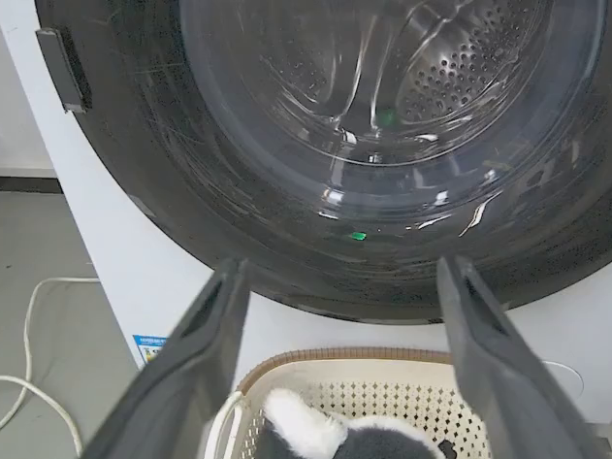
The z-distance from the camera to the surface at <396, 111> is 41.6 cm.
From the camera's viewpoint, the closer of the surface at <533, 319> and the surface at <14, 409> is the surface at <533, 319>.
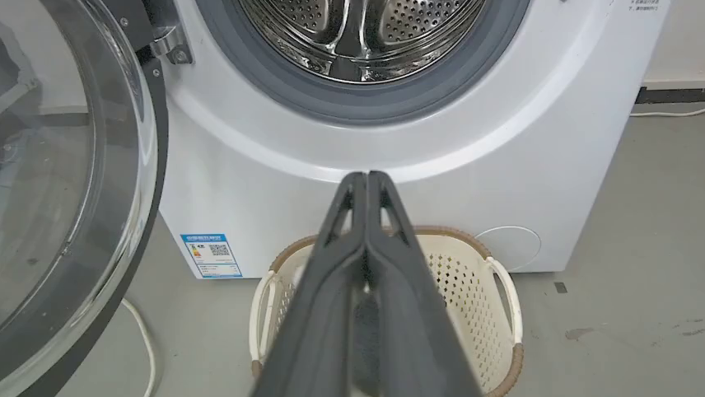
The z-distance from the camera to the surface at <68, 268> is 33.6 cm.
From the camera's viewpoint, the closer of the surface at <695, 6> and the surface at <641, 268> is the surface at <641, 268>.
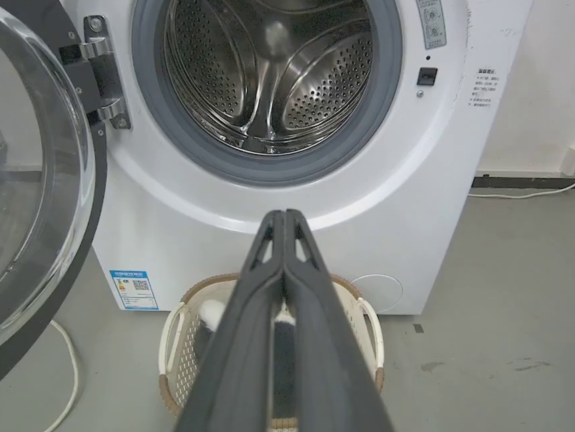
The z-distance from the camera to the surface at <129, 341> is 63.9 cm.
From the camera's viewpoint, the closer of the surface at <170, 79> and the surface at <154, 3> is the surface at <154, 3>.
